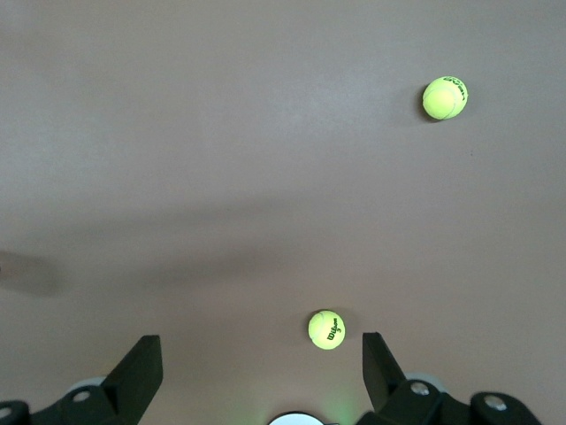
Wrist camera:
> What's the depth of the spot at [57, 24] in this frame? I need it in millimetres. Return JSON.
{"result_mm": 574}
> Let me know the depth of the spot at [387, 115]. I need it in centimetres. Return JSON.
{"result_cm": 59.7}
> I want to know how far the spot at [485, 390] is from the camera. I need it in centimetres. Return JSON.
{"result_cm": 70.2}
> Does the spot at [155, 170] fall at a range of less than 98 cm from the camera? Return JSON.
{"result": true}
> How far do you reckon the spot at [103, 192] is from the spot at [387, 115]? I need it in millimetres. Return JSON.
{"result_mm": 535}
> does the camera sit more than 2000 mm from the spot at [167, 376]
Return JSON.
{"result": false}
